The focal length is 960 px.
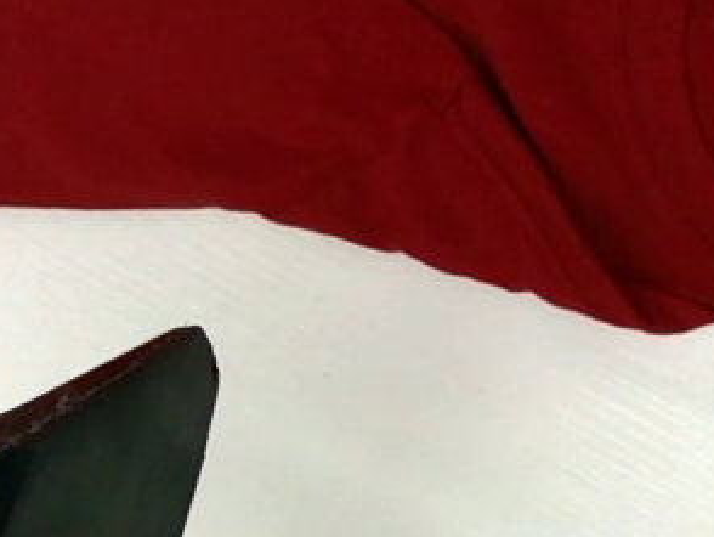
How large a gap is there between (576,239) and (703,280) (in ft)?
0.140

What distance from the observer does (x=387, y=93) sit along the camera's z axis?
307mm

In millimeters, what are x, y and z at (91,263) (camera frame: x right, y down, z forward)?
(-98, -2, 383)

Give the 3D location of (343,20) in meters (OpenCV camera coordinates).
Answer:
(-0.004, -0.078, 0.303)

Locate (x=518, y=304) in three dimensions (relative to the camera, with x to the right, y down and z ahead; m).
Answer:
(0.056, 0.013, 0.328)

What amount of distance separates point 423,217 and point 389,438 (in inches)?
3.75

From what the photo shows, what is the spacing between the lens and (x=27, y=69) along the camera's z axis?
0.351 meters

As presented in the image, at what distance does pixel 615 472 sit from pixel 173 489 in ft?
0.786

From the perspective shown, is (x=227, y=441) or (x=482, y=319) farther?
(x=227, y=441)

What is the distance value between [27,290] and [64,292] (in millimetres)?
16

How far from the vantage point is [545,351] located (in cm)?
33.2

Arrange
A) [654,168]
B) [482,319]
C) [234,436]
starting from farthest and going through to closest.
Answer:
[234,436] → [482,319] → [654,168]

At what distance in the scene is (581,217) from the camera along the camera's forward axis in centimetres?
30.1

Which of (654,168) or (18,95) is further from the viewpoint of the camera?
(18,95)

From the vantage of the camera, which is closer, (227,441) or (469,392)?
(469,392)

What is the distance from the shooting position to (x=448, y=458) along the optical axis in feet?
1.195

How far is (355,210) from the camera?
0.329 meters

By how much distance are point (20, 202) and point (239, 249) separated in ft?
0.278

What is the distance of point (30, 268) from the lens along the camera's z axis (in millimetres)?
394

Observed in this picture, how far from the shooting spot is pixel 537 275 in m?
0.312

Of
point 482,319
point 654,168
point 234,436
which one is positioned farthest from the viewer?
point 234,436

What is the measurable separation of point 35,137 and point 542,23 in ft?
0.617

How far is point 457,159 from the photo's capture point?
0.307 m
